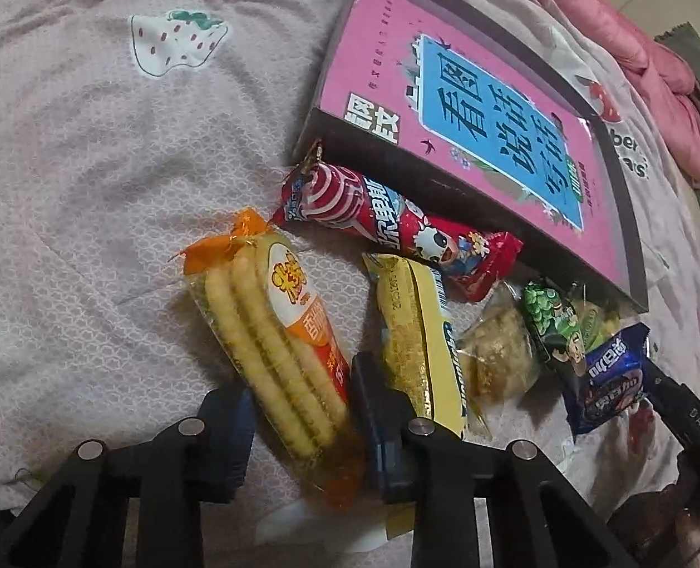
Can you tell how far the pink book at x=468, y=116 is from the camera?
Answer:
approximately 20.0 cm
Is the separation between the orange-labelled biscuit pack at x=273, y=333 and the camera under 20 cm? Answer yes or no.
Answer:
yes
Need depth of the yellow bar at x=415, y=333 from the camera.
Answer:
approximately 12.0 cm
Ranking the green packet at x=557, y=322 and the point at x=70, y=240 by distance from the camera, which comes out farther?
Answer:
the green packet at x=557, y=322
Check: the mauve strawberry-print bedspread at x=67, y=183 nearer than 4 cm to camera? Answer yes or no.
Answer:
no
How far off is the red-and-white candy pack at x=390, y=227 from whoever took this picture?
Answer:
approximately 13.0 cm
